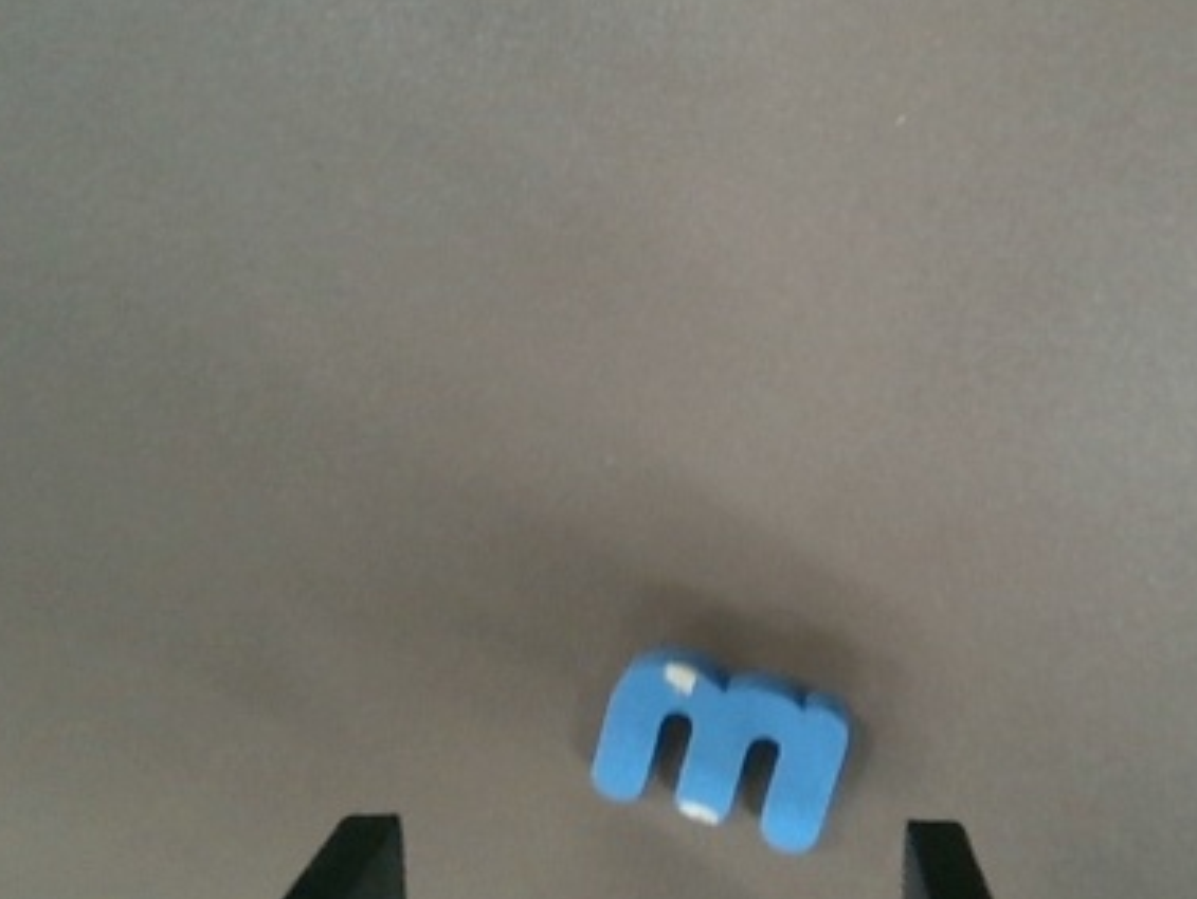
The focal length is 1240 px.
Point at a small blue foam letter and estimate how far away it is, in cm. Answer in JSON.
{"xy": [735, 716], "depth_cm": 18.6}
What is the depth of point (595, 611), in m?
0.19
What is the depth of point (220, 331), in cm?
19.2
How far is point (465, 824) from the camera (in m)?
0.20
